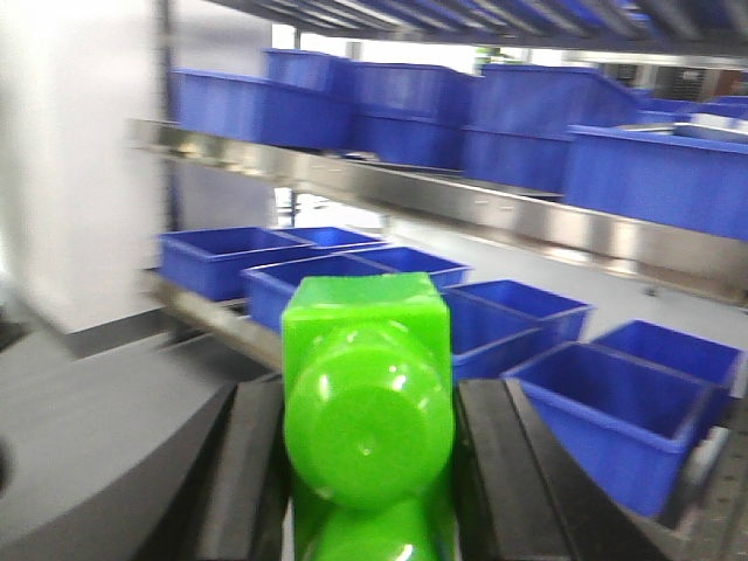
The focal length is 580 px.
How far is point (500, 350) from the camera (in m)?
1.51
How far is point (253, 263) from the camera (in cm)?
194.2
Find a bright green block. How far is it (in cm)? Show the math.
Location: (368, 396)
Opposite edges: (284, 418), (453, 416)
Apparent size = √((453 - 284)² + (418 - 416)²) = 169 px
Real size ≈ 2.8 cm
Depth = focal length · real size / apparent size = 580 · 2.8 / 169 = 9.6 cm
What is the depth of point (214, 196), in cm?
233.4
